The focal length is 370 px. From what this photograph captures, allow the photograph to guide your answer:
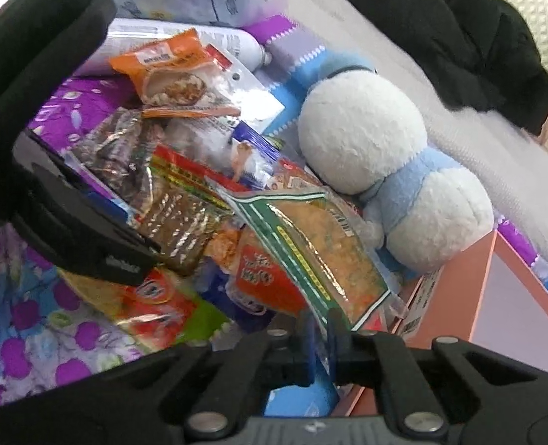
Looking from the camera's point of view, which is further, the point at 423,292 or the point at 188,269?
the point at 423,292

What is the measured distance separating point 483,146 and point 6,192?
598 millimetres

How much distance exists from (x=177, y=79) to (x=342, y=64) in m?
0.19

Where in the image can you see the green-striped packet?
(326, 244)

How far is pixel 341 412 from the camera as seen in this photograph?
22.5 cm

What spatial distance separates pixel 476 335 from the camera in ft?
1.03

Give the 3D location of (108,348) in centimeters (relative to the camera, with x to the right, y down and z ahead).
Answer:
(-10.5, 7.7, 20.4)

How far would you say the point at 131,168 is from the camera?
0.927 feet

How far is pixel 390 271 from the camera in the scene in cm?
34.2

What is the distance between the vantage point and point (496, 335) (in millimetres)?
300

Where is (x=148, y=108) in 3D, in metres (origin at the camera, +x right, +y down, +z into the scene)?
(-0.106, -0.095, 0.287)

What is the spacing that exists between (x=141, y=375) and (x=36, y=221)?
0.300 feet

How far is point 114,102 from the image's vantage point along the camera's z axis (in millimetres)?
309

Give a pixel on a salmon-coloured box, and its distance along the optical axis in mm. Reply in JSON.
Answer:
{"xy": [460, 313], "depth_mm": 205}

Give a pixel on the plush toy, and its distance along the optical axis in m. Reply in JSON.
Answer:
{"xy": [361, 144], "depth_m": 0.318}

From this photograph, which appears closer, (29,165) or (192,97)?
(29,165)

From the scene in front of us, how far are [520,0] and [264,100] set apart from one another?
5.345 feet

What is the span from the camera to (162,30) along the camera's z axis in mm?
322

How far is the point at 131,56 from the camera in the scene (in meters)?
0.31

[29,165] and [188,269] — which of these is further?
[188,269]
